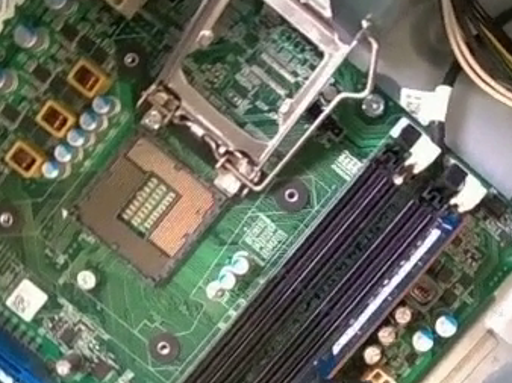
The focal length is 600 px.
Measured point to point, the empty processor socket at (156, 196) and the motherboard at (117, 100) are 37 mm apart.
